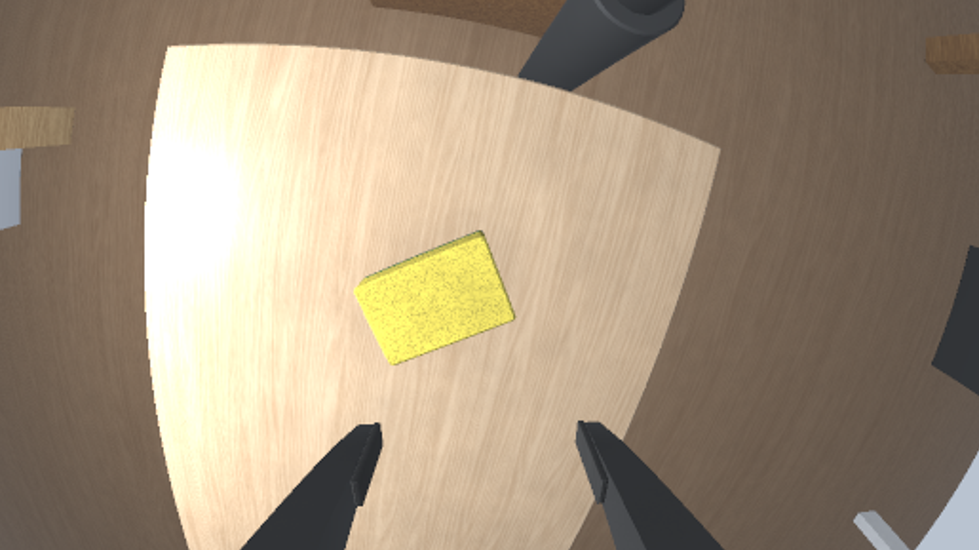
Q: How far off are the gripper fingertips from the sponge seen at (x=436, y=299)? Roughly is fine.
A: Approximately 22 cm.
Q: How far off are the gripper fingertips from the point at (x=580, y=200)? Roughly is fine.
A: Approximately 28 cm.
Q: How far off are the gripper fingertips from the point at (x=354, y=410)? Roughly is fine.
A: Approximately 32 cm.
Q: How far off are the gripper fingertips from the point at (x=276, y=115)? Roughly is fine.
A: Approximately 34 cm.
